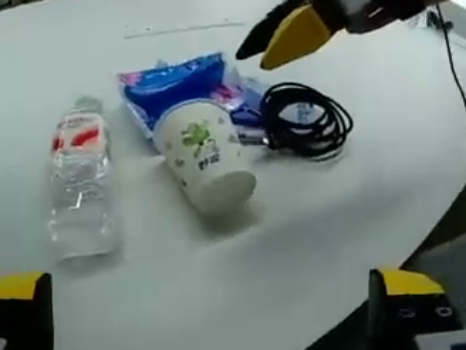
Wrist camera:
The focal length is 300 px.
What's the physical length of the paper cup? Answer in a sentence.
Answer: The real-world length of the paper cup comes to approximately 98 mm.
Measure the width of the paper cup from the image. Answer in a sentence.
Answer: Side to side, the width of the paper cup is about 58 mm.
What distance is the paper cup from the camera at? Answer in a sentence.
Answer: The camera is separated from the paper cup by 235 mm.
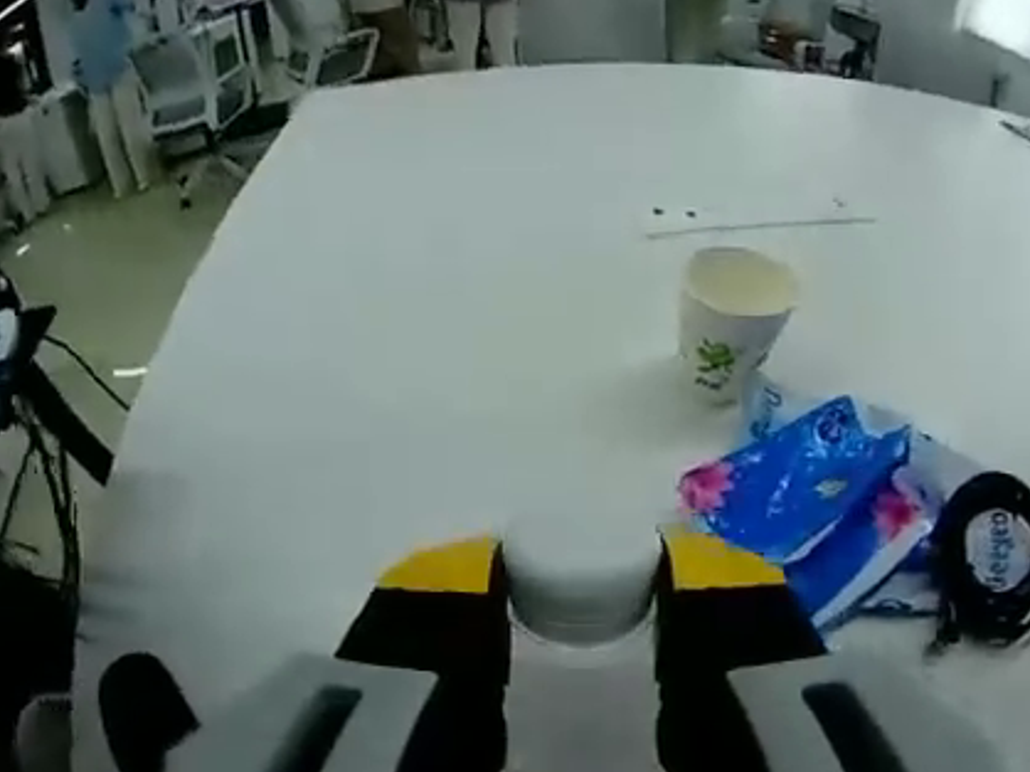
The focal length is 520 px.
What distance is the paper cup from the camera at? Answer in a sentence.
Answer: The camera is separated from the paper cup by 292 mm.
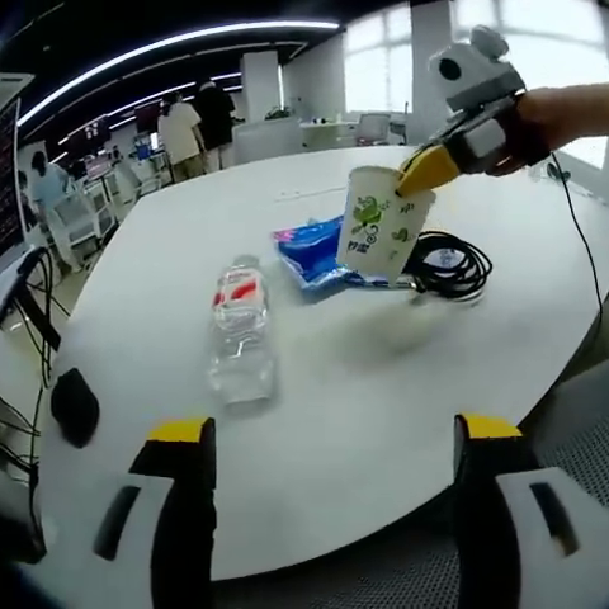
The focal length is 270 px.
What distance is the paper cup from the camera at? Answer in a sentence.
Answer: The camera is separated from the paper cup by 188 mm.
